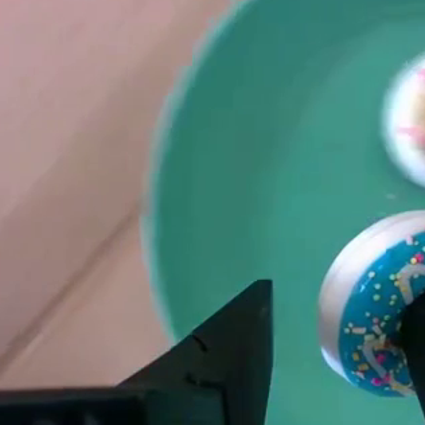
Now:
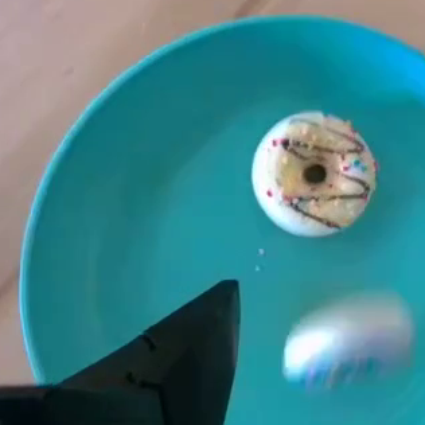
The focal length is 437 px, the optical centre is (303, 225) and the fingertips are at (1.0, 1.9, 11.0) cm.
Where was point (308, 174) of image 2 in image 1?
out of view
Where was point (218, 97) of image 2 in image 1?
[355, 18]
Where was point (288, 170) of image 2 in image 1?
out of view
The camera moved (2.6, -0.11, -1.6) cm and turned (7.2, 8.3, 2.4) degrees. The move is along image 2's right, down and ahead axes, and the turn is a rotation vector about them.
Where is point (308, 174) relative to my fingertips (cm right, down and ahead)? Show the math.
Same point in image 1: out of view, so can't triangulate
Depth ≈ 16.5 cm
Right of the camera = (x − centre x) × depth ÷ focal length = (308 − 303) × 16.5 ÷ 437 = 0.2 cm
Down from the camera = (y − centre y) × depth ÷ focal length = (174 − 225) × 16.5 ÷ 437 = -1.9 cm
Offset = (right, down, depth) − fingertips = (0.2, -1.9, 16.5) − (1.0, 1.9, 11.0) = (-0.8, -3.8, 5.5) cm
Would the fingertips close on that exact spot? no
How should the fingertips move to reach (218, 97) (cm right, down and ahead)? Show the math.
Same point in image 1: (355, 18)
Lens distortion: small
With the camera's turn undone = (355, 18) rotated by (-7.2, -8.3, -2.4) degrees = (283, 82)
Disparity in x = 283 − 218 = 65 px
Pixels from centre = 283 − 303 = -20 px
Depth = (focal length × move right − pixels from centre × move ahead) ÷ disparity = (437 × 2.6 − (-20) × (-1.6)) ÷ 65 = (1136.2 − 32) ÷ 65 = 1104.2 ÷ 65 = 17.0 cm
Right of the camera = (x − centre x) × depth ÷ focal length = (218 − 303) × 17.0 ÷ 437 = -3.3 cm
Down from the camera = (y − centre y) × depth ÷ focal length = (97 − 225) × 17.0 ÷ 437 = -5.0 cm
Offset = (right, down, depth) − fingertips = (-3.3, -5.0, 17.0) − (1.0, 1.9, 11.0) = (-4.3, -6.9, 6.0) cm
Would the fingertips close on that exact spot? no
